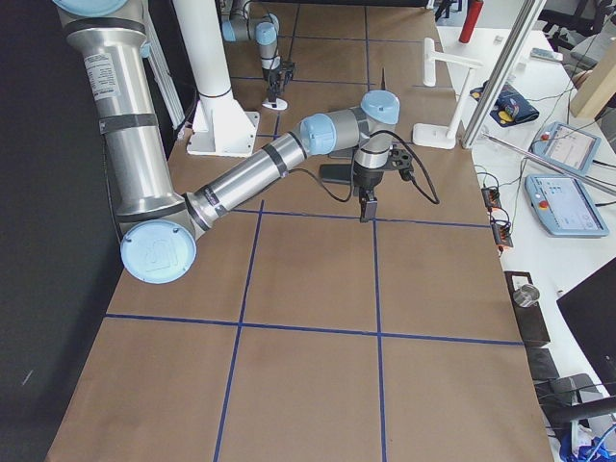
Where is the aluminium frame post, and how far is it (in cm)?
(468, 141), 140.8 cm
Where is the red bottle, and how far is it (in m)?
(473, 14), 2.007 m
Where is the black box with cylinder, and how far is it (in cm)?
(525, 295), 108.3 cm
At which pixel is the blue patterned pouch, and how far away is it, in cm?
(511, 106), 171.6 cm
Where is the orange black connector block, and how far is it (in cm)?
(500, 218), 135.8 cm
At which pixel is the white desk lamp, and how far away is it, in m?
(436, 136), 1.448 m
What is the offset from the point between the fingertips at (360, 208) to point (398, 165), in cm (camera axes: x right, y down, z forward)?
6.8, -9.2, -13.0
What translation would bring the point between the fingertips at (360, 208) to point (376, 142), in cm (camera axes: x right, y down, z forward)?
0.2, -12.3, -21.3
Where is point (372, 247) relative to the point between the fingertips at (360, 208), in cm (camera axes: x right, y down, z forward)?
7.2, 11.8, 23.1
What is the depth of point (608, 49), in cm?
152.4
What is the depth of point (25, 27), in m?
0.753
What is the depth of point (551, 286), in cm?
120.3
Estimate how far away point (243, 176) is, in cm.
77.0
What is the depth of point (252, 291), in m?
1.084
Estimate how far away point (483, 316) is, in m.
1.036
